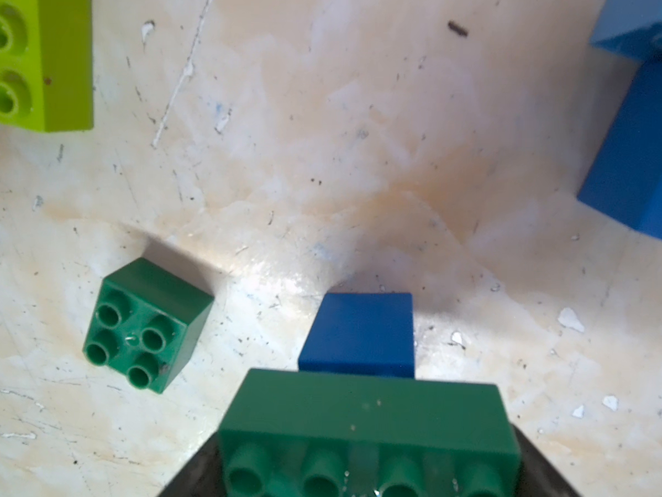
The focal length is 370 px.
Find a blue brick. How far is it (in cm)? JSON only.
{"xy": [361, 337], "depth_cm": 10.9}
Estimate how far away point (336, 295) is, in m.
0.13
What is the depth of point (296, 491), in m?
0.08
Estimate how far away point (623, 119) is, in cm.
10.5
